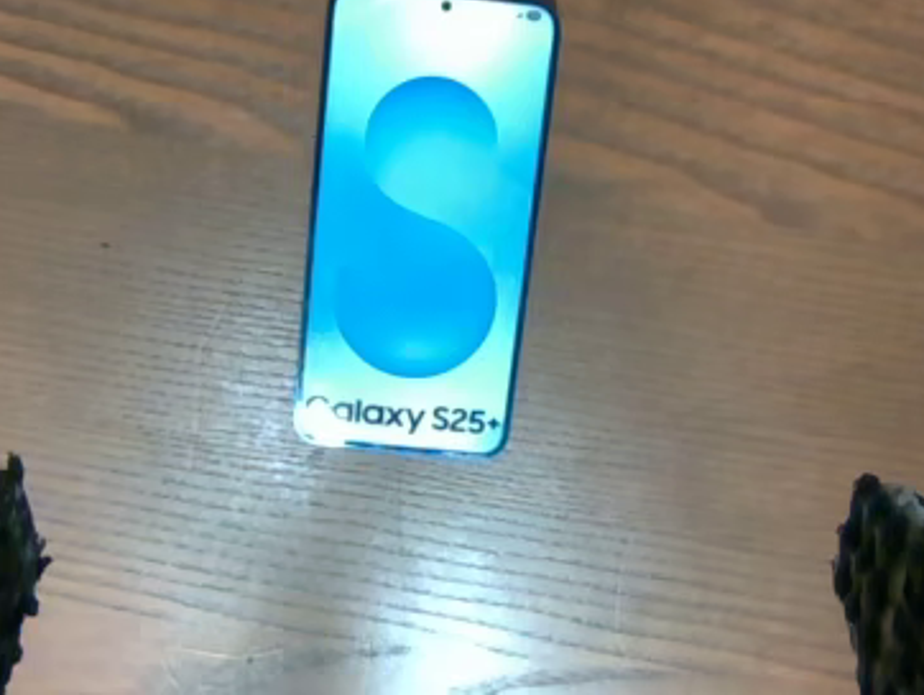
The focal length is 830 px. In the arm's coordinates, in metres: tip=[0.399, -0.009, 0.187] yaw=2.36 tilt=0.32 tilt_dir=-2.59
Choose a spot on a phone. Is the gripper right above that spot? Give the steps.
Phone: at (442, 47)
Where the gripper would land: (406, 256)
Error right in the image ≈ 0.012 m
Error up in the image ≈ 0.069 m
Image right, in the arm's axes = (cos(yaw), sin(yaw)) = (cos(2.36), sin(2.36)) = (-0.710, 0.704)
Image up, in the arm's axes = (-sin(yaw), cos(yaw)) = (-0.704, -0.710)
Move = error right · image right + error up · image up = 0.012 · (-0.710, 0.704) + 0.069 · (-0.704, -0.710) = (-0.057, -0.041) m
Goal = tip + move = (0.399, -0.009) + (-0.057, -0.041) = (0.342, -0.050) m
Length of the move = √((-0.057)² + (-0.041)²) = 0.070 m
Lined up (within 0.02 m)? 0.070 ≥ 0.02, so no
